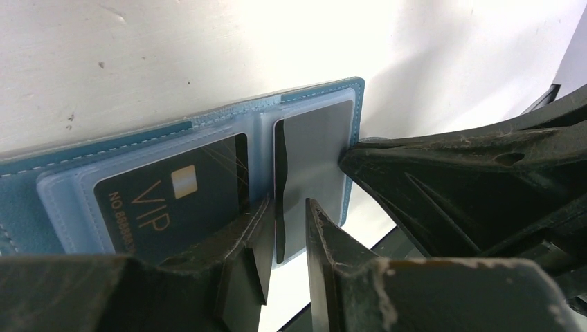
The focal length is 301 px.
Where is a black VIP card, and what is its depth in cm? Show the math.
Position in the image: (159, 194)
Edge pixels: (107, 230), (246, 182)
Apparent size = √((246 − 107)² + (230 − 182)²) = 147 px
Real size ≈ 5.3 cm
Distance = focal length × real size ÷ apparent size = 301 × 5.3 ÷ 147 = 10.9 cm
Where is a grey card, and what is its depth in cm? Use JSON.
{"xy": [319, 152], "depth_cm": 15.6}
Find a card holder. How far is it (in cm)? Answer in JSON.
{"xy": [105, 148], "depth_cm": 9.1}
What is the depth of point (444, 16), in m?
0.19
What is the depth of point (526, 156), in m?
0.11
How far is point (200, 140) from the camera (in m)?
0.11
